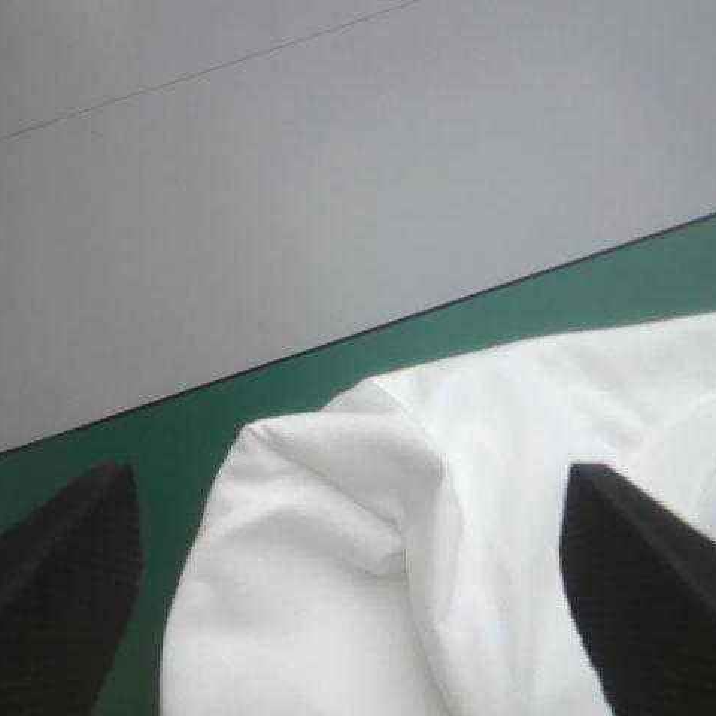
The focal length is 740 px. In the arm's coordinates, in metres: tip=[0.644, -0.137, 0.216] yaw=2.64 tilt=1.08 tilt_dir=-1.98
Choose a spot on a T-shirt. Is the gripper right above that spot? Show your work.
T-shirt: pixel (372, 570)
Spot straight below the gripper: (434, 708)
Gap right in the image ≈ -0.015 m
Gap up in the image ≈ 0.041 m
Image right, in the arm's axes = (cos(yaw), sin(yaw)) = (cos(2.64), sin(2.64)) = (-0.877, 0.481)
Image up, in the arm's axes = (-sin(yaw), cos(yaw)) = (-0.481, -0.877)
Move = gap right × image right + gap up × image up = -0.015 × (-0.877, 0.481) + 0.041 × (-0.481, -0.877) = (-0.007, -0.043) m
Goal = tip + move = (0.644, -0.137) + (-0.007, -0.043) = (0.637, -0.180) m
Distance to move = √((-0.007)² + (-0.043)²) = 0.044 m
Lined up (within 0.02 m)? 0.044 ≥ 0.02, so no
